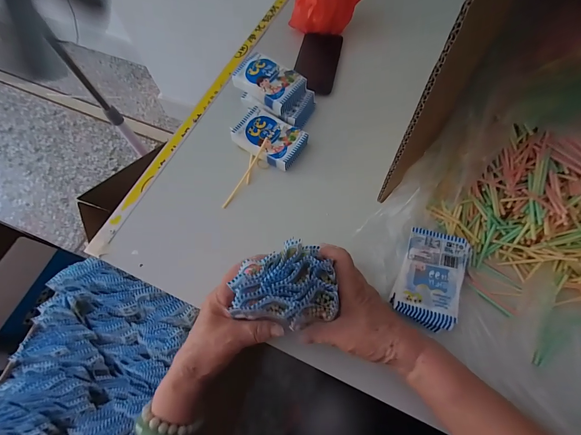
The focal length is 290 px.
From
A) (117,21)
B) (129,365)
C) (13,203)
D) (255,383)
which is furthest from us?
(13,203)

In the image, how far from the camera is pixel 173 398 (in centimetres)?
29.4

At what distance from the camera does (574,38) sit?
34.7 cm

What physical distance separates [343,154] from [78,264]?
46.8 centimetres

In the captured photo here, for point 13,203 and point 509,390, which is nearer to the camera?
point 509,390

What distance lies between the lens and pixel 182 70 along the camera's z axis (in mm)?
1244

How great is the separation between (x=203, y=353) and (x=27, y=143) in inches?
64.77

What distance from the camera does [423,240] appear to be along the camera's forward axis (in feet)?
1.236

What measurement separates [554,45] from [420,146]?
0.193m

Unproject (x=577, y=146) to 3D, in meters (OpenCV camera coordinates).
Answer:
(0.346, -0.085, 0.355)

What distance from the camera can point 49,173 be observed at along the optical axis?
1.302 m

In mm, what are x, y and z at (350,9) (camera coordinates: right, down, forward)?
(111, -385, 545)

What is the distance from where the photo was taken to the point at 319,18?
53.8 centimetres

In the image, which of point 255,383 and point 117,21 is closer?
point 255,383

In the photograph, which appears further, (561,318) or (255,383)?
(255,383)

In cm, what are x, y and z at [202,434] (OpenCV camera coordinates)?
(-9.3, 22.9, 31.0)

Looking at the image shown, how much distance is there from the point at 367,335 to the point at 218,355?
150 millimetres

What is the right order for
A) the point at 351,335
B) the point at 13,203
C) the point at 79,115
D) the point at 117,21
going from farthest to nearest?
the point at 79,115 > the point at 13,203 > the point at 117,21 > the point at 351,335

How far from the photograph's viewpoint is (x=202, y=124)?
0.505 meters

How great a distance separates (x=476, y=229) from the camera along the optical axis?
0.390 m

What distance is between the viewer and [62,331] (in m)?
0.459

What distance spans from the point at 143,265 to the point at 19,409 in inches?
10.26

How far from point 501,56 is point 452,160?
0.413 ft
